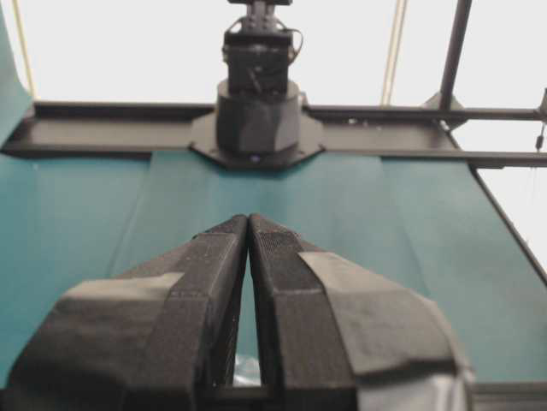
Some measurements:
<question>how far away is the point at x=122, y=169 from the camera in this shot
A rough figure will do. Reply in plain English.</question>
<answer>The z-distance from the camera to the point at x=122, y=169 is 74 cm.</answer>
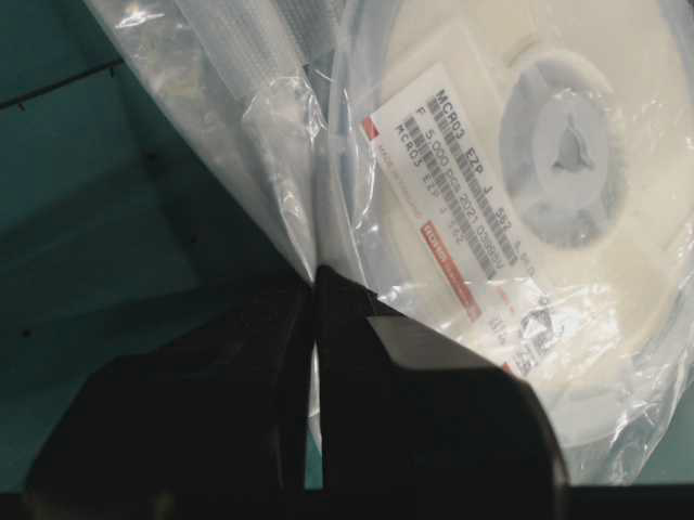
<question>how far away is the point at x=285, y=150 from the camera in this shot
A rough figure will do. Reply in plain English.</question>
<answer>The z-distance from the camera to the point at x=285, y=150 is 15 cm.</answer>
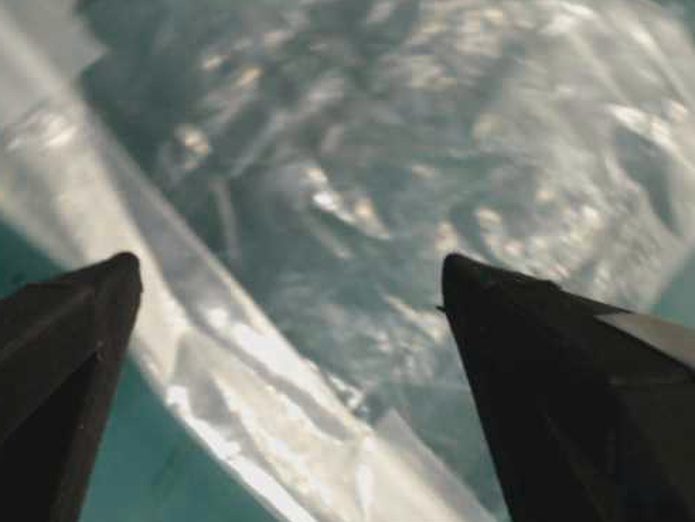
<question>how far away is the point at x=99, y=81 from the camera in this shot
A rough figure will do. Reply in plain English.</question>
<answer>The z-distance from the camera to the point at x=99, y=81 is 23 cm.</answer>
